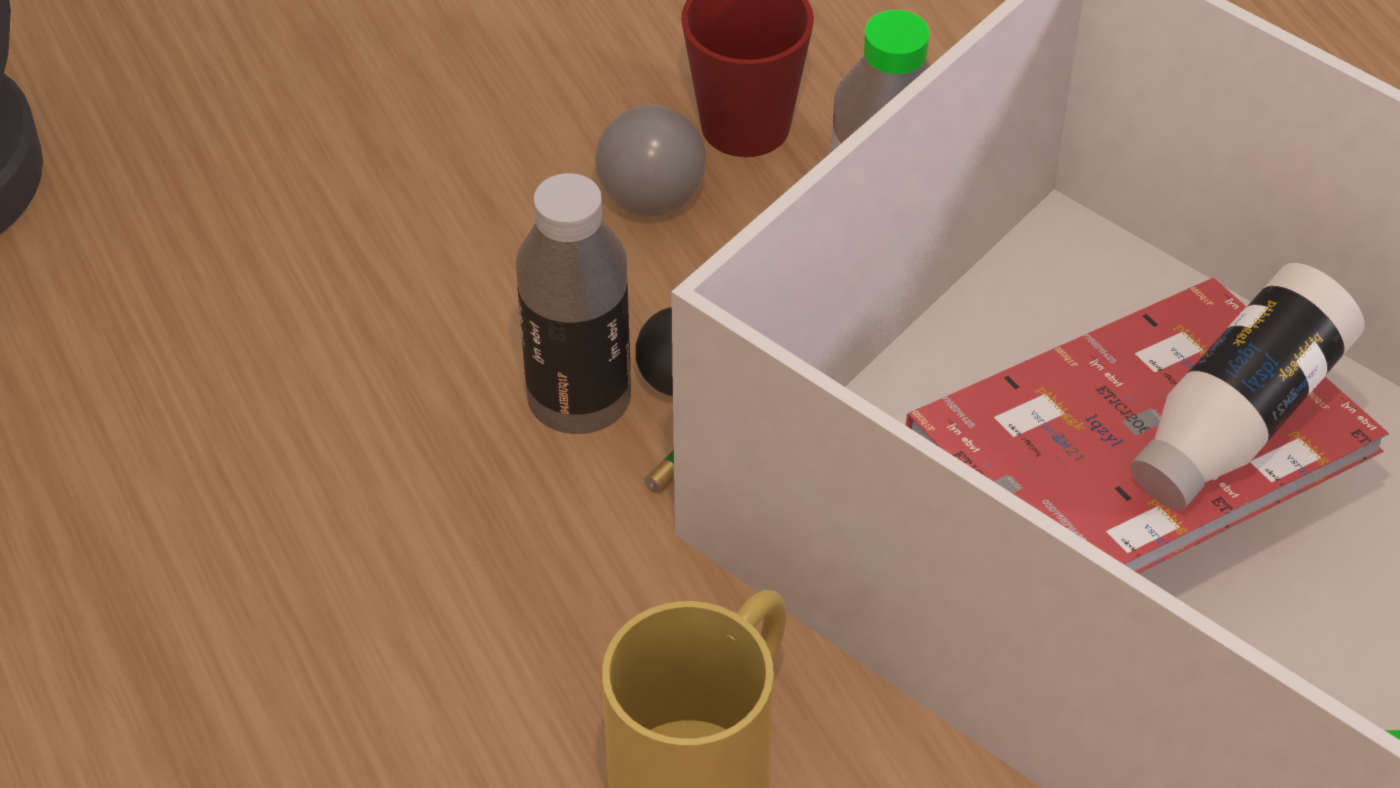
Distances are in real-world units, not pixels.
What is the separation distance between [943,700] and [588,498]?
20.1 centimetres

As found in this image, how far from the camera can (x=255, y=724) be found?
3.742 ft

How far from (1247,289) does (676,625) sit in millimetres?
382

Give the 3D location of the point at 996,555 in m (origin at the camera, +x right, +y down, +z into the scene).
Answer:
(0.118, 0.064, 1.030)

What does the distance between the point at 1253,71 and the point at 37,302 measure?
1.985 ft

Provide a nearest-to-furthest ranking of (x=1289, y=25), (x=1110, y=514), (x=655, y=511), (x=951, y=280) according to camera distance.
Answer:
1. (x=1110, y=514)
2. (x=655, y=511)
3. (x=951, y=280)
4. (x=1289, y=25)

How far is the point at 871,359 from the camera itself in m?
1.27

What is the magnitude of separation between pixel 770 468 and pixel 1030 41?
10.17 inches

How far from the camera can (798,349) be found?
119.1cm

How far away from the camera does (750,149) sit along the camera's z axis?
4.450 feet

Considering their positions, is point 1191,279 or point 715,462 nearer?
point 715,462

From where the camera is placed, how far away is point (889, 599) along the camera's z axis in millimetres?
1109

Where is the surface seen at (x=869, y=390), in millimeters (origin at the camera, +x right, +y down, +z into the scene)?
(82, -2, 1257)

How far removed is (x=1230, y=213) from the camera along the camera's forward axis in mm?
1264

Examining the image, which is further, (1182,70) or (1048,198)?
(1048,198)

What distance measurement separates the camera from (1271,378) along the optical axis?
111.5 cm

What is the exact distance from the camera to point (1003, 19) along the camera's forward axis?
118.1 cm
